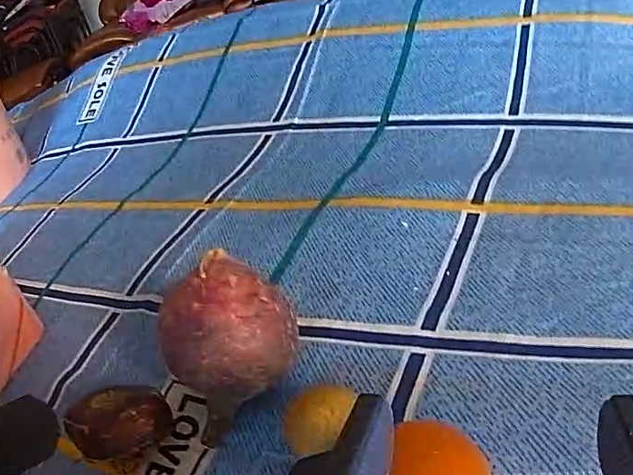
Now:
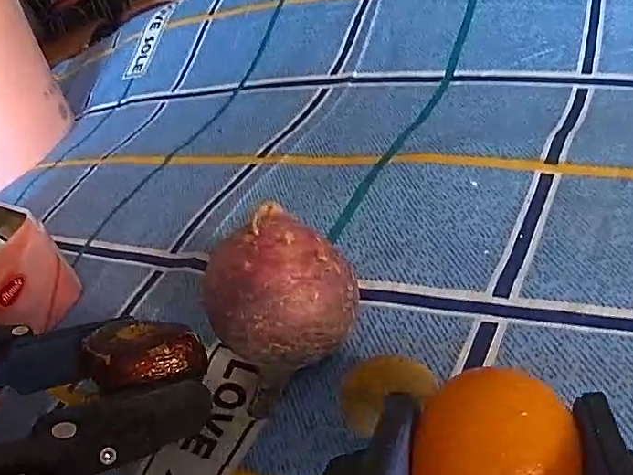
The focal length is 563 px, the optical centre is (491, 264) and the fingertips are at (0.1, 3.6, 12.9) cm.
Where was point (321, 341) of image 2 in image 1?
[265, 374]
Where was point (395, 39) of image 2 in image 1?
[334, 86]
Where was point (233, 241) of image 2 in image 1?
[183, 284]
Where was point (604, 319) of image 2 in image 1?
[523, 346]
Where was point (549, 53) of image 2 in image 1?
[478, 96]
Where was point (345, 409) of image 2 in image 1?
[289, 436]
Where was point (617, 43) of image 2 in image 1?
[543, 84]
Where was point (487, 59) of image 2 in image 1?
[420, 104]
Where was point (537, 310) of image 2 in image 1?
[461, 340]
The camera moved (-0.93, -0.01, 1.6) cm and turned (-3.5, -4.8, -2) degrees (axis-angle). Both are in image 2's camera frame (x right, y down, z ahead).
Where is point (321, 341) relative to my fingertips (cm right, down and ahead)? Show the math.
Match in image 1: (265, 374)
Lens distortion: too large to triangulate
Depth ≈ 15.4 cm
Right of the camera ≈ -4.8 cm
Down from the camera ≈ 2.2 cm
Offset = (right, down, depth) − fingertips = (-4.8, 2.2, 15.4) − (0.1, 3.6, 12.9) = (-4.9, -1.4, 2.5) cm
Is that point where the fingertips would close? no
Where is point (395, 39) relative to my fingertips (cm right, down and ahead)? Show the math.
Match in image 1: (334, 86)
Lens distortion: too large to triangulate
Depth ≈ 32.5 cm
Right of the camera ≈ -5.9 cm
Down from the camera ≈ -13.9 cm
Offset = (right, down, depth) − fingertips = (-5.9, -13.9, 32.5) − (0.1, 3.6, 12.9) = (-6.0, -17.5, 19.6) cm
Is that point where the fingertips would close? no
